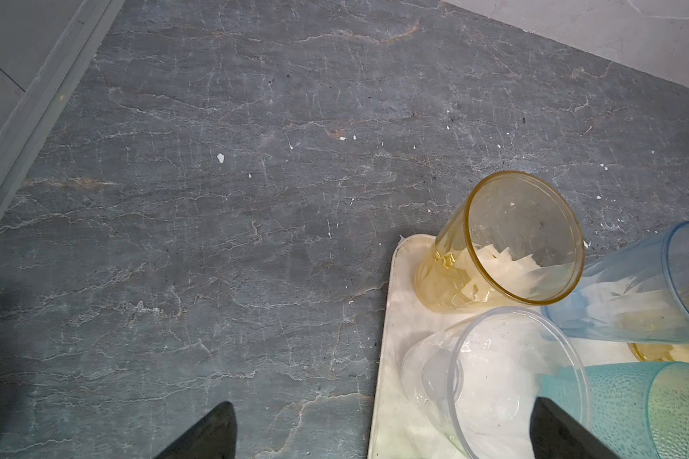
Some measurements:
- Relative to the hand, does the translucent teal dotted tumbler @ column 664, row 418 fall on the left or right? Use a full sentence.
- Relative to the end effector, the translucent teal dotted tumbler @ column 664, row 418 falls on the right.
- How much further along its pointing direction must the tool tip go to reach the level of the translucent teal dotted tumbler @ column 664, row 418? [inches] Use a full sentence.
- Along the gripper's pointing direction, the translucent teal dotted tumbler @ column 664, row 418 lies ahead of the fingertips by 3 inches.
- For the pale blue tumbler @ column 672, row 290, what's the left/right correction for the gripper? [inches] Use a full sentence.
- In the left-right direction, the pale blue tumbler @ column 672, row 290 is displaced from the claw by 8 inches right.
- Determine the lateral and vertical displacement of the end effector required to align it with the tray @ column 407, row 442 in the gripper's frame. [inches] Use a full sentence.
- For the TCP to aim directly at the tray, the required in-plane correction is 1 inch right and 7 inches down.
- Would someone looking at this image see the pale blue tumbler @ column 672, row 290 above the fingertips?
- Yes.
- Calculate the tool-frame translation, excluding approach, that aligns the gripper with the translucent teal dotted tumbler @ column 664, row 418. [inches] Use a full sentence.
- To line the gripper up with the translucent teal dotted tumbler @ column 664, row 418 in its own frame, it should move 7 inches right and 4 inches down.
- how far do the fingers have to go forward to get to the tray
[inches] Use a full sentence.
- Along the gripper's pointing direction, the tray lies ahead of the fingertips by 4 inches.
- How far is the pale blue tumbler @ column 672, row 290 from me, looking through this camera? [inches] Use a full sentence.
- Measured from the camera, the pale blue tumbler @ column 672, row 290 is 8 inches away.
